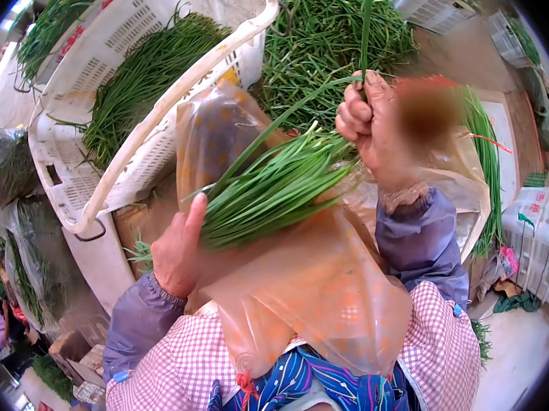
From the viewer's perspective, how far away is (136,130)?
28.6 centimetres

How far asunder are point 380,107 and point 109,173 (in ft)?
1.403

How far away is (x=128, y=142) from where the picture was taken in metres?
0.289

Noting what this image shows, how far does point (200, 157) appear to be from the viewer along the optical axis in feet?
0.807

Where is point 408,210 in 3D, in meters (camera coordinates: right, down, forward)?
(0.163, 0.006, 0.218)

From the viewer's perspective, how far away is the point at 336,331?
0.514 feet

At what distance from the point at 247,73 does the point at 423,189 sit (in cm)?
50.4

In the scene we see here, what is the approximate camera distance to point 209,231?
0.246 m

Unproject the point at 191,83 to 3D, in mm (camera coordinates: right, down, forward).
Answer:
(-135, -207, 289)

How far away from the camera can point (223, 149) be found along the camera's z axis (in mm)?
247

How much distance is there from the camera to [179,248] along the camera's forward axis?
0.236 m

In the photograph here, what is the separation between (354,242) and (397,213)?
0.079 m

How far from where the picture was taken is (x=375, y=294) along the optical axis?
15.8cm

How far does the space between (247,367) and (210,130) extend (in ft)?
0.829

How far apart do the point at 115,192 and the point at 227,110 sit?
368mm

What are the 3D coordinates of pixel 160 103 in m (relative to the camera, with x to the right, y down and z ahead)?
(-0.186, -0.171, 0.282)

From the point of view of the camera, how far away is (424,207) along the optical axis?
20.8 cm
